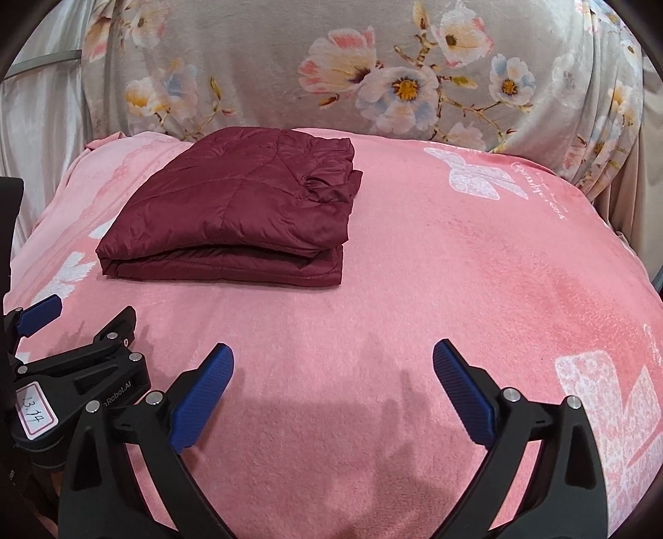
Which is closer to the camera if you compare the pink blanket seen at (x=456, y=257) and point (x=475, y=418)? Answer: point (x=475, y=418)
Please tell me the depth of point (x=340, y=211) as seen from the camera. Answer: around 18.7cm
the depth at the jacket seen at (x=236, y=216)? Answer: around 17.1cm
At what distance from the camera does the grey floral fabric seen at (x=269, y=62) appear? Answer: around 42.8cm
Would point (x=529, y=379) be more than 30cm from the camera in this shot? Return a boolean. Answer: false
